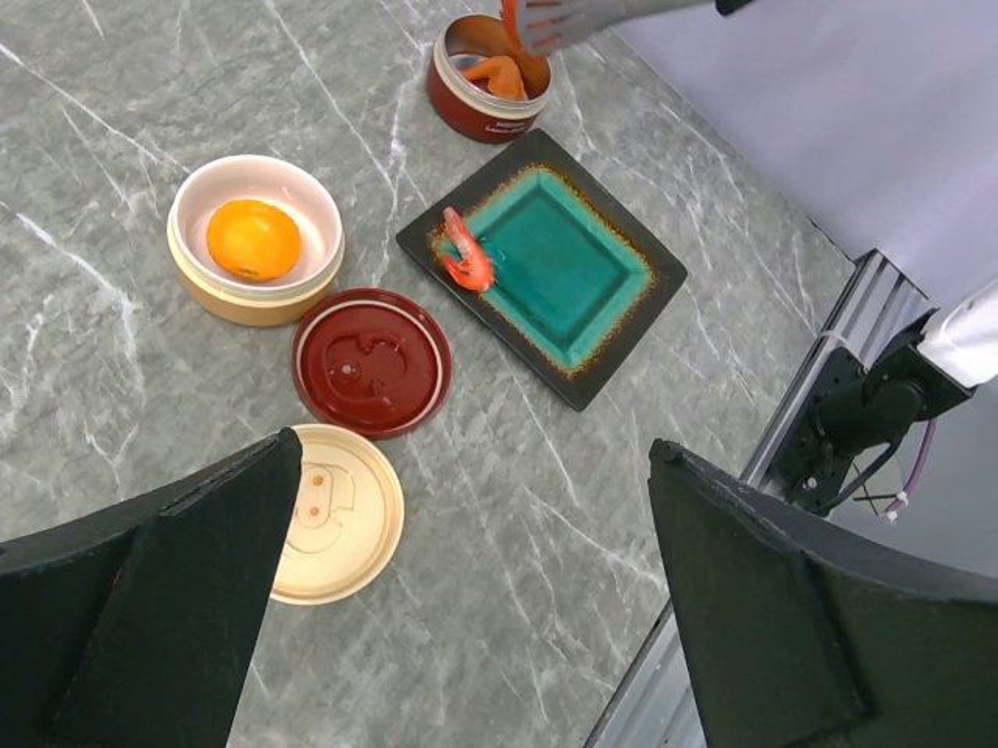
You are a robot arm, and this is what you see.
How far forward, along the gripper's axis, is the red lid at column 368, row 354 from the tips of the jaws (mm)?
The red lid at column 368, row 354 lies ahead of the gripper tips, along the gripper axis, by 227 millimeters.
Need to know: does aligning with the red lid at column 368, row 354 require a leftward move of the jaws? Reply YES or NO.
YES
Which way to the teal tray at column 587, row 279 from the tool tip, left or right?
In the photo, the teal tray at column 587, row 279 is found to the right of the gripper.
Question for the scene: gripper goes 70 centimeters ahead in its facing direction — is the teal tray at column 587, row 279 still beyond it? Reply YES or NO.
NO
